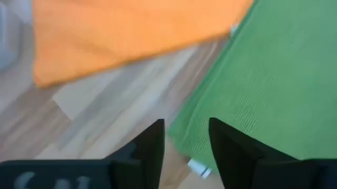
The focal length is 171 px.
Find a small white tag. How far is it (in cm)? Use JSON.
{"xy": [199, 168], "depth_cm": 16.0}
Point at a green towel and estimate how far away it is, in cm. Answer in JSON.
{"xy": [274, 90], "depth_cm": 17.2}
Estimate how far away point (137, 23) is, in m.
0.22
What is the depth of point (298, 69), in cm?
17.5
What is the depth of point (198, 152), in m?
0.16
